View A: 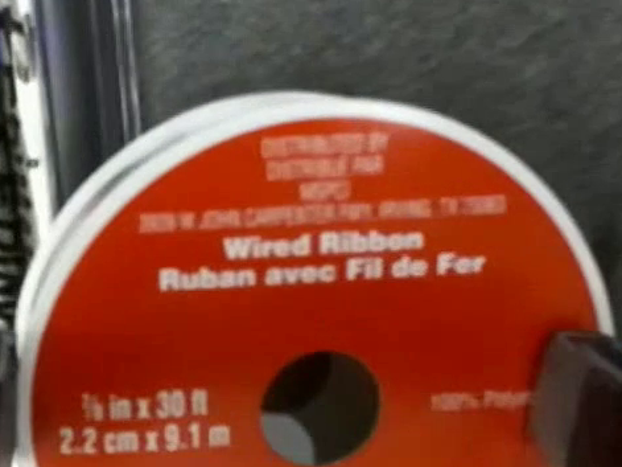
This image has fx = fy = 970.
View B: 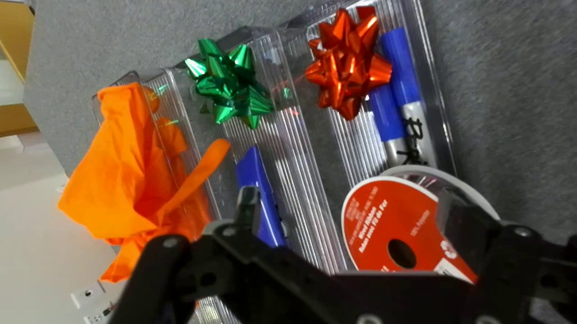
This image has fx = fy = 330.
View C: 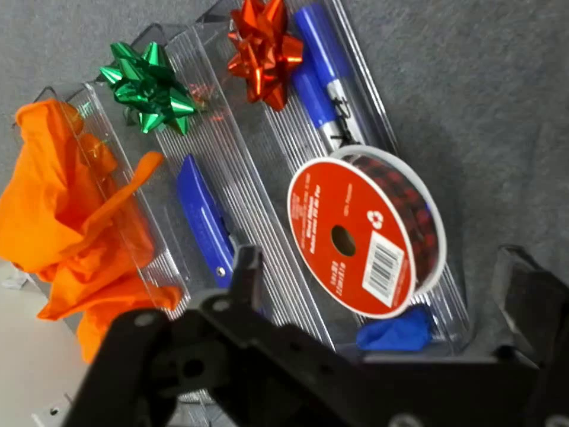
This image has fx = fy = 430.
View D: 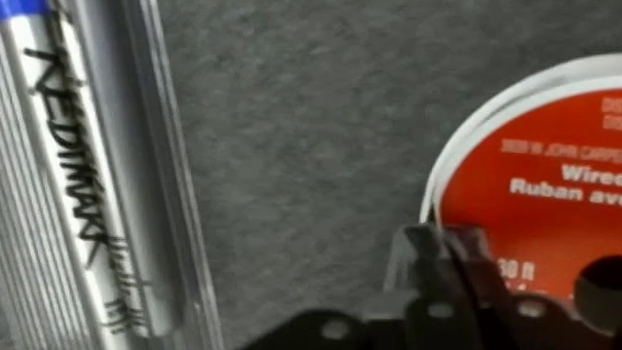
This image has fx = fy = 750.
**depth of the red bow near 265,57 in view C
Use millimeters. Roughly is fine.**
262

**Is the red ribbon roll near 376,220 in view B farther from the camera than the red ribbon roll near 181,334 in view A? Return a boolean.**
True

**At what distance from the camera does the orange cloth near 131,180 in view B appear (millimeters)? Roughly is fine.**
201

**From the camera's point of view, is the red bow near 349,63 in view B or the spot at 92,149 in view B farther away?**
spot at 92,149 in view B

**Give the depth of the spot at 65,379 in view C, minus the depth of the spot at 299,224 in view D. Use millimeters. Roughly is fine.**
1418

